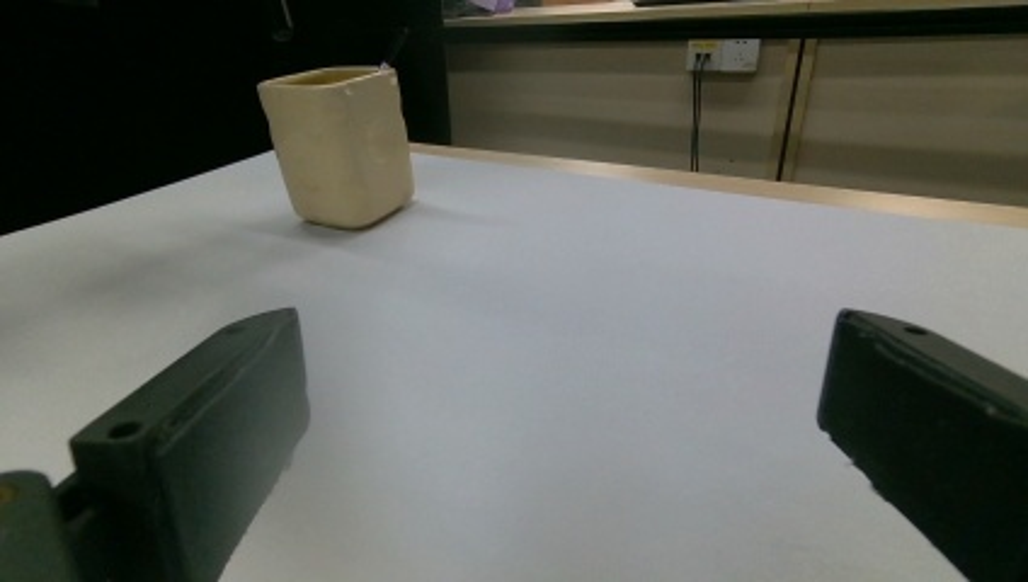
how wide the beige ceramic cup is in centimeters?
9.8 centimeters
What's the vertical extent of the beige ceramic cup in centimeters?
10.8 centimeters
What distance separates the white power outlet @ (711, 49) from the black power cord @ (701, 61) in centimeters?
3.5 centimeters
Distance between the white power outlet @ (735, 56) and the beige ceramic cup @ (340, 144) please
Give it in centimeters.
124.6 centimeters
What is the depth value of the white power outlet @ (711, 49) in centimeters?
131.8 centimeters
